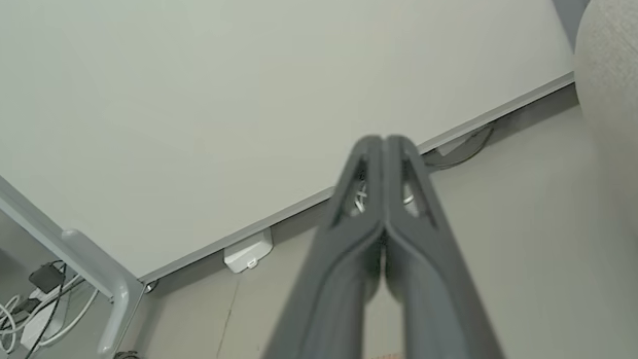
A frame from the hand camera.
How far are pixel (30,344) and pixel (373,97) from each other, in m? 1.050 metres.
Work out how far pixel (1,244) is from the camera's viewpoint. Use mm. 2062 millimetres.
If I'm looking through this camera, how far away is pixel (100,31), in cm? 76.2 centimetres.
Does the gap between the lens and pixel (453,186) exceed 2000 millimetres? No.
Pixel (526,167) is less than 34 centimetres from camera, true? No.
